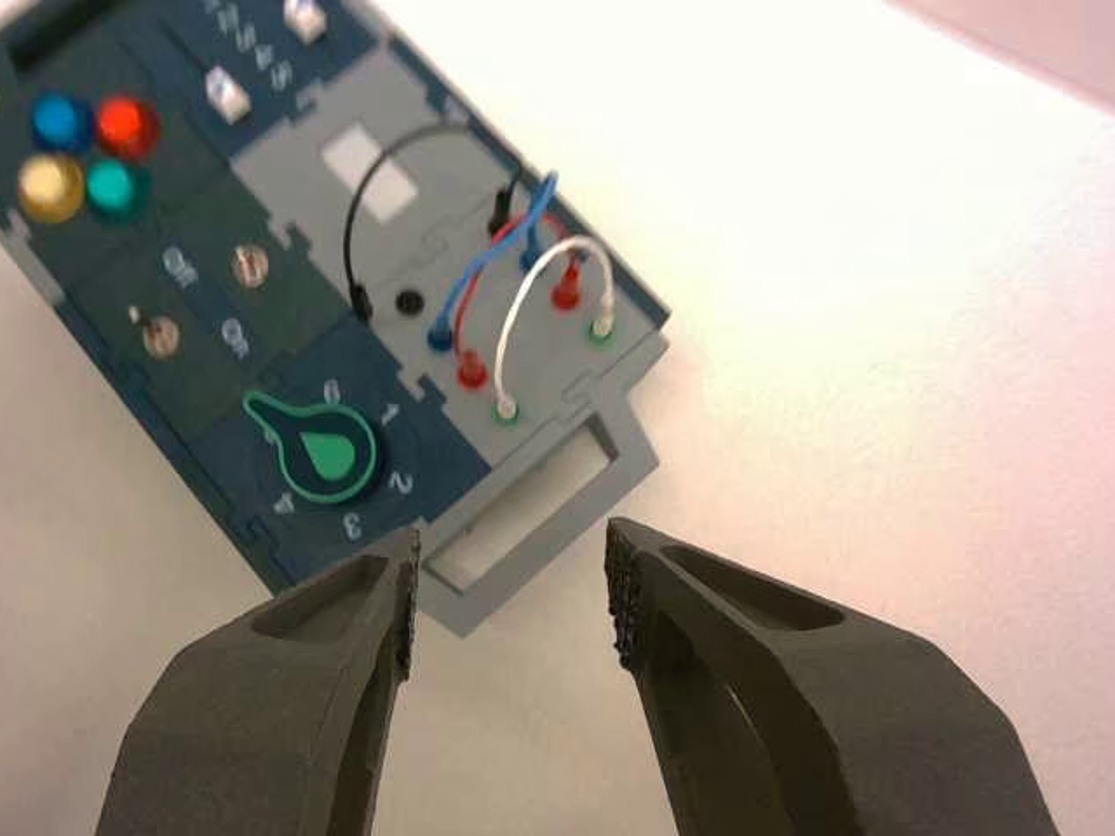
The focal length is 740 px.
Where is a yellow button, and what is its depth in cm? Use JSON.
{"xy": [49, 173], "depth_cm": 35.8}
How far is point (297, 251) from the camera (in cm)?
35.5
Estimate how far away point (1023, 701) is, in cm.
38.4
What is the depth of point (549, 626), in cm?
39.8
